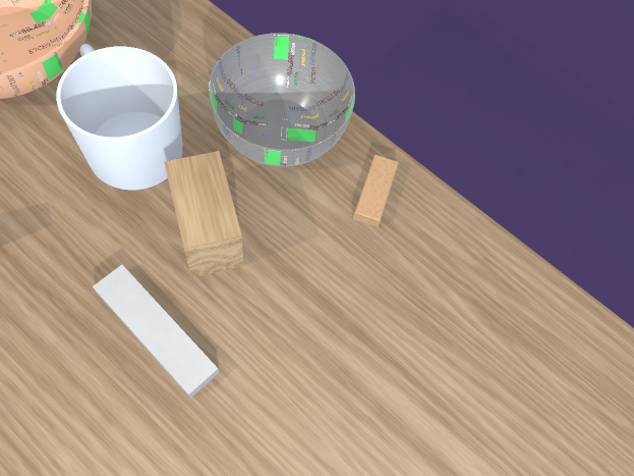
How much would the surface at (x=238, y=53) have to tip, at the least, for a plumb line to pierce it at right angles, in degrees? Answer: 85
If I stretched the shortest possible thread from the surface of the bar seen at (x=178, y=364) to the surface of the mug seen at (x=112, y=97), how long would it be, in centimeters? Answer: 7.8
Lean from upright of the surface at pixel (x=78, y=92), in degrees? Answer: 3
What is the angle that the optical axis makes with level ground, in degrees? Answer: 64
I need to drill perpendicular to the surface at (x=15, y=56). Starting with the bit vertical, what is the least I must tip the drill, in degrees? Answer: 0
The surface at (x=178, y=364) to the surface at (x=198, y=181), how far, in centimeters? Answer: 14.5
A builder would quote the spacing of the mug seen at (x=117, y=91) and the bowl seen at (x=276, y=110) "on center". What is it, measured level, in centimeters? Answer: 13.6
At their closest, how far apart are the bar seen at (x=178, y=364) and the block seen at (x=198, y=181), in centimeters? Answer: 3.6
